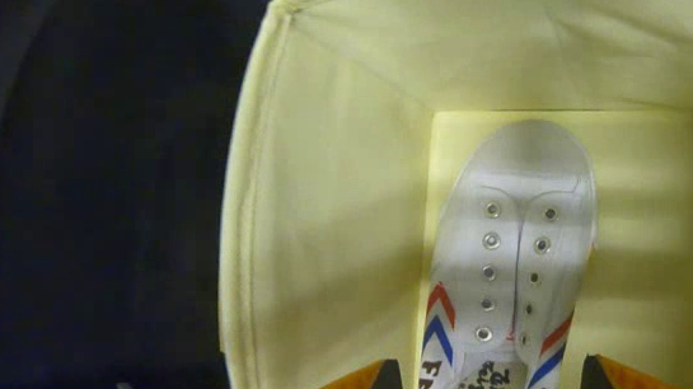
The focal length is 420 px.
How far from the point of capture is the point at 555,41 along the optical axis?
0.140m

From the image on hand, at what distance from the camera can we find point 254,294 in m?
0.156

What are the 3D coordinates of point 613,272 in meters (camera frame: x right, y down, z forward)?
(0.152, 0.054, 0.202)

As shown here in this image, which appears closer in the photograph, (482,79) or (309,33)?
(309,33)

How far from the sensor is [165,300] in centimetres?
75.9

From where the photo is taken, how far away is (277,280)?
167 millimetres

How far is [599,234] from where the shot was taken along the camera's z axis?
0.683 ft

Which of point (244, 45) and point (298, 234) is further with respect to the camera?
point (244, 45)

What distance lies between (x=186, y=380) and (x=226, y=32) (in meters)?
0.800

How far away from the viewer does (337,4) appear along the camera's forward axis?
137mm

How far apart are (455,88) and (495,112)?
0.045m

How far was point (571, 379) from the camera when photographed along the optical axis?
0.211m

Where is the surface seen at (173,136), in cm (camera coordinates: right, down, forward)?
(-33.7, -12.1, 74.1)

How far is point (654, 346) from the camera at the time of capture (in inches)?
7.17

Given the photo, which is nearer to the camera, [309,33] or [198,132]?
[309,33]

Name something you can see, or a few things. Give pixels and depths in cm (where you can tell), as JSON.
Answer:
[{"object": "white canvas shoe", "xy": [500, 291]}, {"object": "pale yellow fabric storage box", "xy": [328, 215], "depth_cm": 19.1}]

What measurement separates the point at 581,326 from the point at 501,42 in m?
0.193

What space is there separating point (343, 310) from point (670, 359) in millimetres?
196
